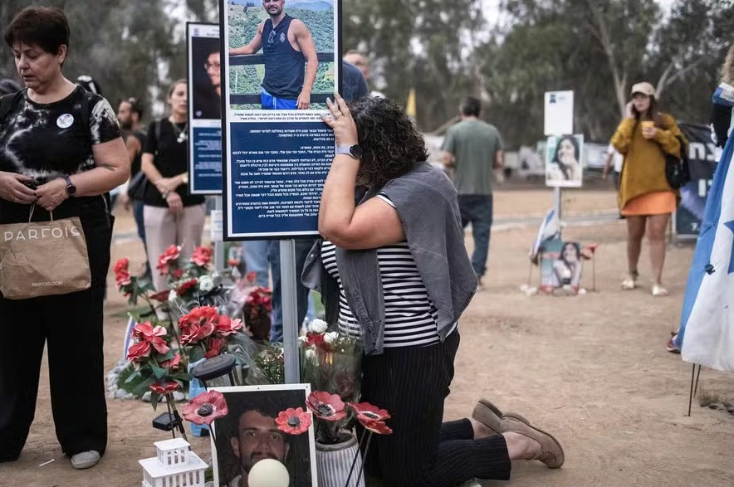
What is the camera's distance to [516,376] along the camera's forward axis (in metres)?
5.25

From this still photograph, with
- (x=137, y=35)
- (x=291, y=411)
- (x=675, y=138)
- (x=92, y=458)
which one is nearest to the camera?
(x=291, y=411)

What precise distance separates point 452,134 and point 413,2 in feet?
132

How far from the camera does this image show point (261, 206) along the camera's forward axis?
2.99 metres

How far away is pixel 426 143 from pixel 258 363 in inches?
45.2

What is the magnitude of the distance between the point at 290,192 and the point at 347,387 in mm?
781

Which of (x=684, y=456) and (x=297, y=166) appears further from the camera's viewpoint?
(x=684, y=456)

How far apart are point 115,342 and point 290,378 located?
3.82 metres

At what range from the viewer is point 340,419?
9.52ft

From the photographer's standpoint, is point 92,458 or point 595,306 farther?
point 595,306

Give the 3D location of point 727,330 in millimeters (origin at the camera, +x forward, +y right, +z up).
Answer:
(3752, 1701, -411)

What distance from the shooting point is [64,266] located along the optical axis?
11.1 ft

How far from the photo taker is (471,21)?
1783 inches

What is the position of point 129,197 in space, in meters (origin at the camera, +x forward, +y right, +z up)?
(6.75, -2.02, 0.39)

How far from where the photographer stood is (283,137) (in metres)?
2.99

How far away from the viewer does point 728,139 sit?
13.1ft

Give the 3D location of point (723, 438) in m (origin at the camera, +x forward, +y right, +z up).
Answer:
(3.95, 1.77, -0.97)

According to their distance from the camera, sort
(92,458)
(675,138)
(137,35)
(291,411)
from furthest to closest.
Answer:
1. (137,35)
2. (675,138)
3. (92,458)
4. (291,411)

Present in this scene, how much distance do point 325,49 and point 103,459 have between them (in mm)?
2190

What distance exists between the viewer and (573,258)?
326 inches

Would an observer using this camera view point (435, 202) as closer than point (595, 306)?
Yes

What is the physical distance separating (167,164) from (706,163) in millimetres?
7934

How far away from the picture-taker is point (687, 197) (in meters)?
11.3
